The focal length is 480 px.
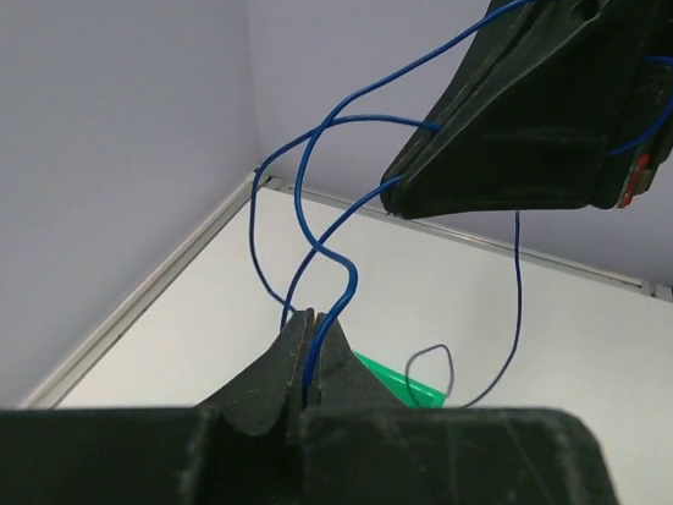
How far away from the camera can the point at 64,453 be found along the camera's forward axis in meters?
0.032

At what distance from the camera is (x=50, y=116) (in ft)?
1.527

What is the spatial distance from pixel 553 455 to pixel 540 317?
65.2cm

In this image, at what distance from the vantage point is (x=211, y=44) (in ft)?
2.150

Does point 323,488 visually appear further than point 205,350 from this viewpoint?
No

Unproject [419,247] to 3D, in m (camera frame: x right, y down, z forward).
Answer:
(0.125, -0.007, 0.722)

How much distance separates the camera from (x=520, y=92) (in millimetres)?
151

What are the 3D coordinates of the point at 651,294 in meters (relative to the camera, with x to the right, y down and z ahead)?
(0.455, 0.060, 0.684)

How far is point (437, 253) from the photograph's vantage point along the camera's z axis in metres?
0.714

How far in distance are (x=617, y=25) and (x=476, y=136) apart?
5.4cm

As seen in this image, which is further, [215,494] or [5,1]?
[5,1]

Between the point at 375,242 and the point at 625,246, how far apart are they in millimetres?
362

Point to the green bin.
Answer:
(391, 380)

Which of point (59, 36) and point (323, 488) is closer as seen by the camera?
point (323, 488)

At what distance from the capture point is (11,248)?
46.6 cm

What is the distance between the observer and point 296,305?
0.633 meters

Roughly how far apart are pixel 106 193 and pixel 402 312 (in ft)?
1.288

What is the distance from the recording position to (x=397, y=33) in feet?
2.108
